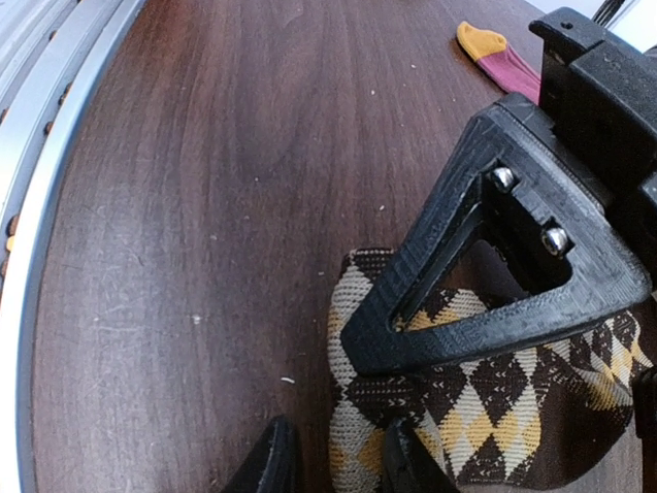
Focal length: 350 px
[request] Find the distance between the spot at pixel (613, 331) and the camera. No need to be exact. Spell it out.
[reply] one hundred fifty millimetres
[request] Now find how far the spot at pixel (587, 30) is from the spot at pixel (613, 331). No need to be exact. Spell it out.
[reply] one hundred seventy-one millimetres
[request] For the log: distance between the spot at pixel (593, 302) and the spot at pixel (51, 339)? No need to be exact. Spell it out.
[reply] one hundred forty-eight millimetres
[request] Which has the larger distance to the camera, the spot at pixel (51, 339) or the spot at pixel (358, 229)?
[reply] the spot at pixel (358, 229)
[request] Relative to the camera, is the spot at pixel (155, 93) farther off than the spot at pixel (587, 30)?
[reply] yep
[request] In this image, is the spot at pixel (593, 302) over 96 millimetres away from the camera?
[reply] nope
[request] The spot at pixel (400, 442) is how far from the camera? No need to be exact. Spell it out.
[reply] seventy-four millimetres
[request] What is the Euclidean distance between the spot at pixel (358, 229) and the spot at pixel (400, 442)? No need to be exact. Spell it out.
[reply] seventy-nine millimetres
